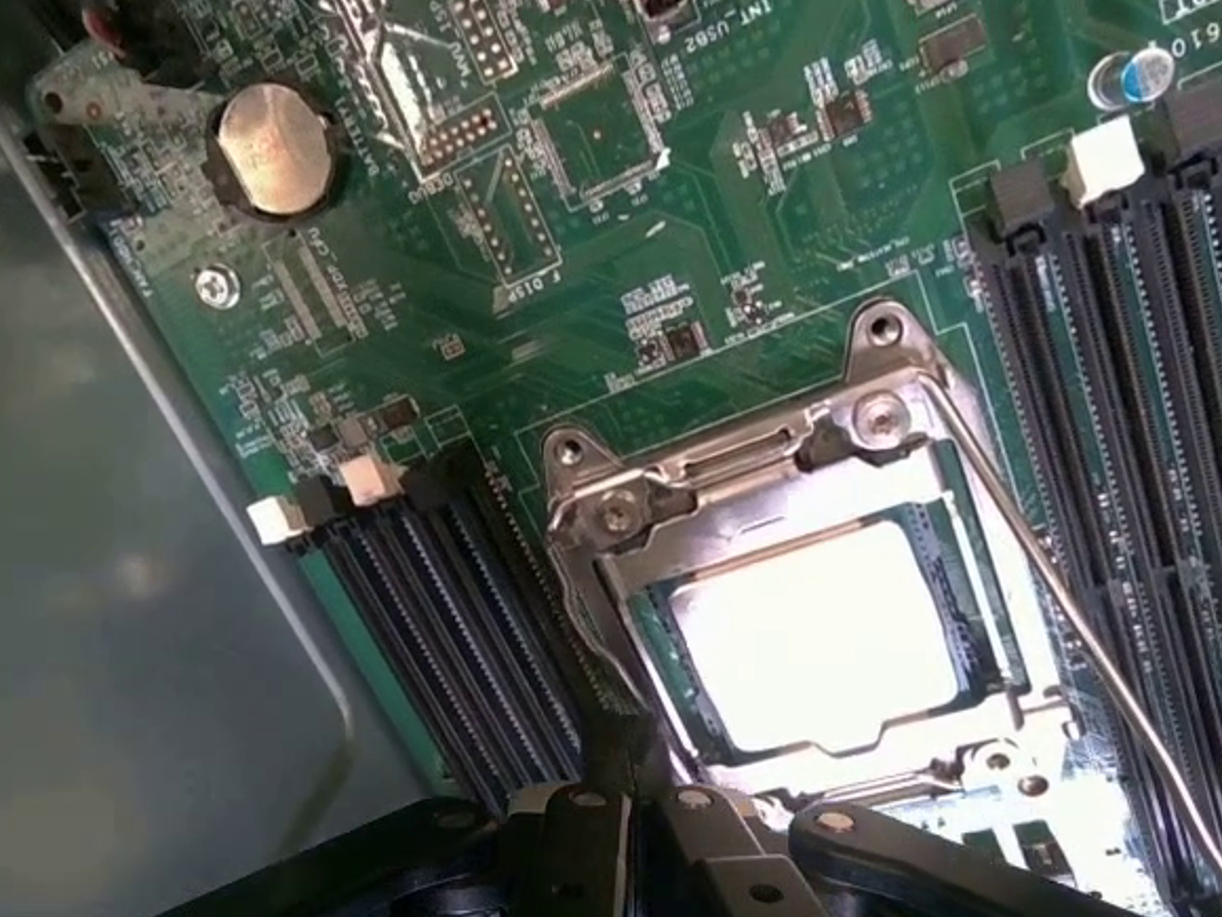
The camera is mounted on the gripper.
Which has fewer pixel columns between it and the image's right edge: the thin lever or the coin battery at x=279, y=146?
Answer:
the thin lever
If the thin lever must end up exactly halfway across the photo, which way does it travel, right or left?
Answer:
left
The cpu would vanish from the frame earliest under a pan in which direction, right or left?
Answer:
left
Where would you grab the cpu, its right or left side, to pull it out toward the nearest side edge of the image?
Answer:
right
